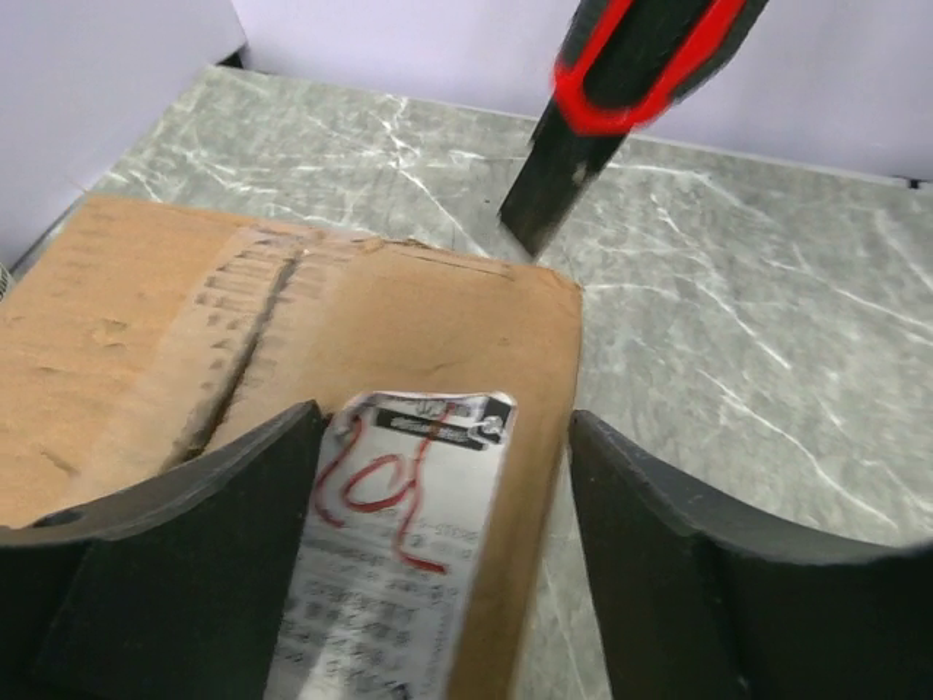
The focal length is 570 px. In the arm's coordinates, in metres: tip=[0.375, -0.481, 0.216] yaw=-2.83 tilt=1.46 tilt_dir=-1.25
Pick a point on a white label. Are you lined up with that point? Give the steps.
White label: pixel (410, 463)
Spot straight below the gripper: (442, 425)
Error right in the image ≈ -0.008 m
Error up in the image ≈ -0.010 m
Image right, in the arm's axes = (cos(yaw), sin(yaw)) = (cos(-2.83), sin(-2.83)) = (-0.952, -0.307)
Image up, in the arm's axes = (-sin(yaw), cos(yaw)) = (0.307, -0.952)
Move = error right · image right + error up · image up = -0.008 · (-0.952, -0.307) + (-0.010) · (0.307, -0.952) = (0.005, 0.012) m
Goal = tip + move = (0.375, -0.481) + (0.005, 0.012) = (0.380, -0.469) m
Distance to move = √(0.005² + 0.012²) = 0.013 m
Lined up (within 0.02 m)? 0.013 < 0.02, so yes
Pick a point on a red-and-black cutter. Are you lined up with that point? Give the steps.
Red-and-black cutter: pixel (633, 57)
Spot straight below the gripper: (442, 425)
Error right in the image ≈ 0.045 m
Error up in the image ≈ 0.049 m
Image right, in the arm's axes = (cos(yaw), sin(yaw)) = (cos(-2.83), sin(-2.83)) = (-0.952, -0.307)
Image up, in the arm's axes = (-sin(yaw), cos(yaw)) = (0.307, -0.952)
Move = error right · image right + error up · image up = 0.045 · (-0.952, -0.307) + 0.049 · (0.307, -0.952) = (-0.028, -0.060) m
Goal = tip + move = (0.375, -0.481) + (-0.028, -0.060) = (0.347, -0.541) m
Distance to move = √((-0.028)² + (-0.060)²) = 0.066 m
Lined up (within 0.02 m)? 0.066 ≥ 0.02, so no
